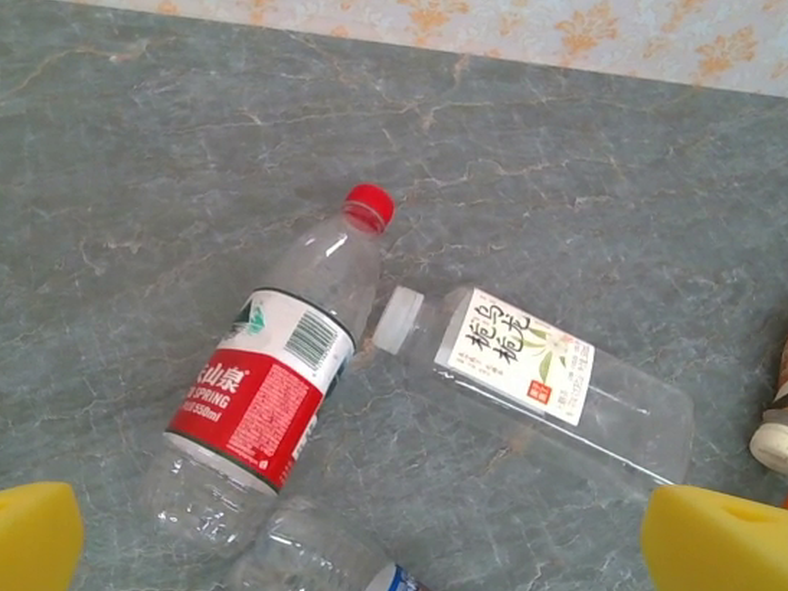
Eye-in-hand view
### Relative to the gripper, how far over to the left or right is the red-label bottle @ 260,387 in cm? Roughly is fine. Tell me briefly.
For the red-label bottle @ 260,387: 5 cm left.

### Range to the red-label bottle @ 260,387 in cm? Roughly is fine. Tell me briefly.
Roughly 28 cm.

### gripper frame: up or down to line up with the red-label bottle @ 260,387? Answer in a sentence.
Shift down.

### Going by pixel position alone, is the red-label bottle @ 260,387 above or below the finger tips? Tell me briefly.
The red-label bottle @ 260,387 appears above the finger tips in the 2D image.

